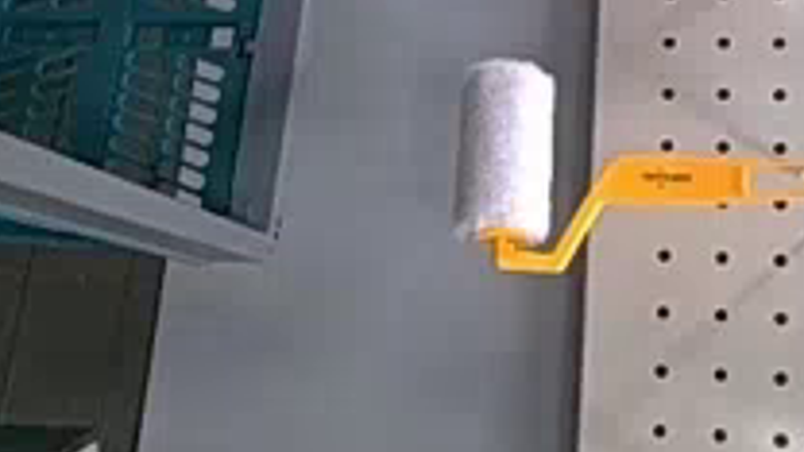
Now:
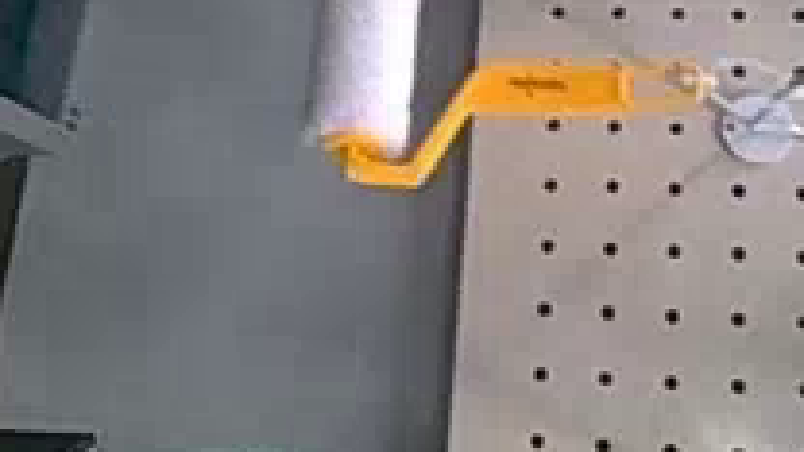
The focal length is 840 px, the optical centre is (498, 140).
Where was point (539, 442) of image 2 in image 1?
out of view
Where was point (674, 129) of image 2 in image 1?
[779, 205]
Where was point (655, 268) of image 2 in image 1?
[764, 334]
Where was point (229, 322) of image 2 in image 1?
[363, 375]
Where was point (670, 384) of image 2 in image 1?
[780, 441]
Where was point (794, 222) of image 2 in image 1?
out of view
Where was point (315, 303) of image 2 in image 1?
[442, 358]
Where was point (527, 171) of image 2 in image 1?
[642, 243]
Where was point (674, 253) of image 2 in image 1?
[781, 320]
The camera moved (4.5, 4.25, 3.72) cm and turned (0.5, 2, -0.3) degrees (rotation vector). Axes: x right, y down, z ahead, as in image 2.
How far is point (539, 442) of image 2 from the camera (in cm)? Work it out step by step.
Same point in image 1: out of view, so can't triangulate
Depth ≈ 37.1 cm
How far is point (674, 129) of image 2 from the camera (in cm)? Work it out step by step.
Same point in image 1: (779, 205)
Lens distortion: small
With the camera's turn undone = (779, 205) rotated by (-0.5, -2, 0.3) degrees = (747, 213)
Disparity in y = 213 - 129 = 84 px
Pixels from centre = 213 - 140 = 73 px
Depth = (focal length × move down - pixels from centre × move ahead) / disparity = (840 × 4.25 - 73 × 3.72) / 84 = (3570 - 271.56) / 84 = 3298.44 / 84 = 39.3 cm
